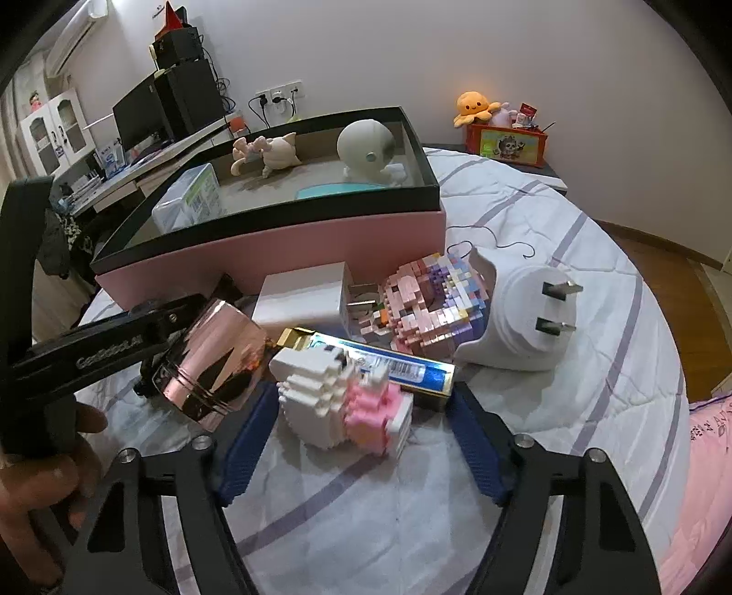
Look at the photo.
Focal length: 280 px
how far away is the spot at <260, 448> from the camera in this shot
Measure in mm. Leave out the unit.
85
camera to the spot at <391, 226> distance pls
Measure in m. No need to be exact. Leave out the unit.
0.13
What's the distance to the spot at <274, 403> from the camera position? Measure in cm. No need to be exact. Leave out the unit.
10
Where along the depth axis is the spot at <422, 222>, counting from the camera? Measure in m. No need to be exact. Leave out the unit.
0.13
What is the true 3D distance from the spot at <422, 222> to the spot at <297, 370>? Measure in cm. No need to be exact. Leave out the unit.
9
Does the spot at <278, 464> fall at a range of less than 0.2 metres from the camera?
yes
